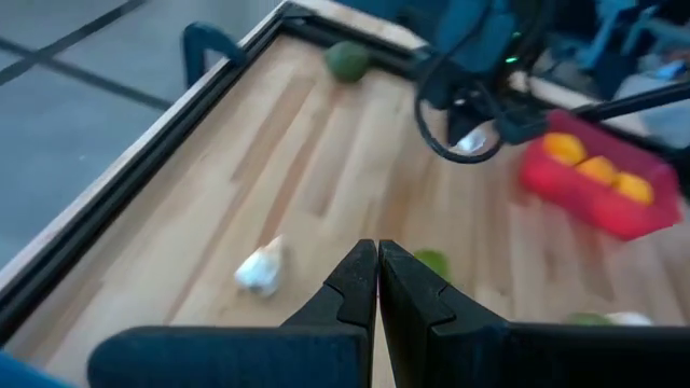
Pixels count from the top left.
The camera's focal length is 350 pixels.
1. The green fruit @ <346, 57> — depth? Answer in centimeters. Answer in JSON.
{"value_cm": 52.0}
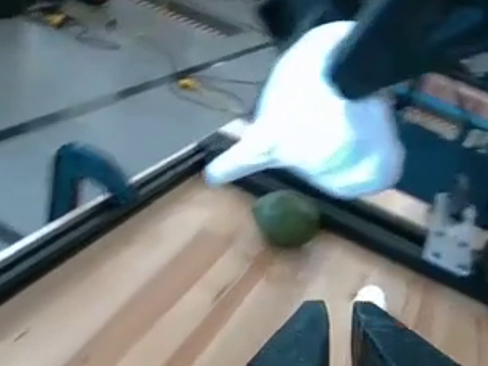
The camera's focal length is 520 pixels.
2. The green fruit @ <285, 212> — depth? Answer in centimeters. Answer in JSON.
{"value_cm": 51.8}
